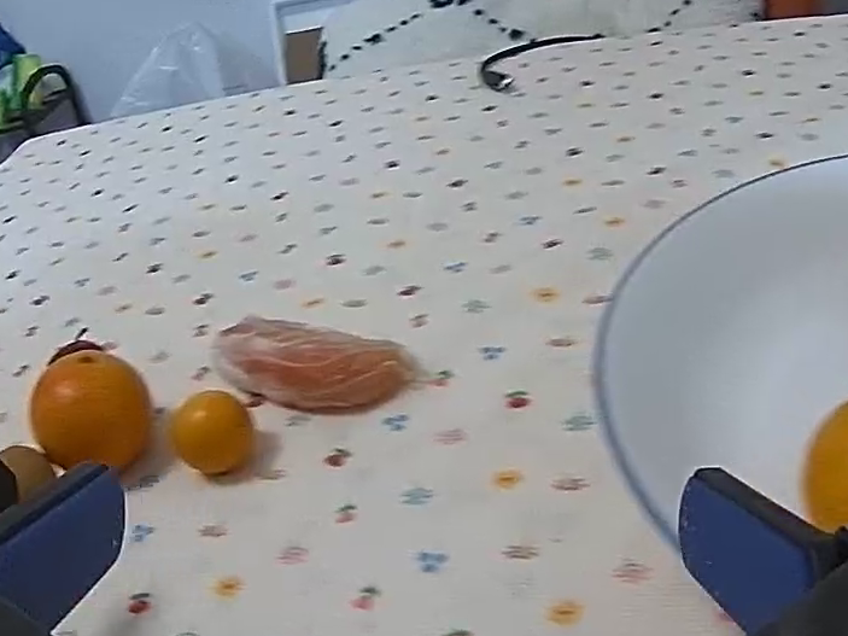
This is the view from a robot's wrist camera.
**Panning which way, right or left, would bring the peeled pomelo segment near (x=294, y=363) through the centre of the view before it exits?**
Left.

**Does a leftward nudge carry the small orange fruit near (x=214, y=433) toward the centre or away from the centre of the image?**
Away from the centre.

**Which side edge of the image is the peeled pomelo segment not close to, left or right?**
Right.

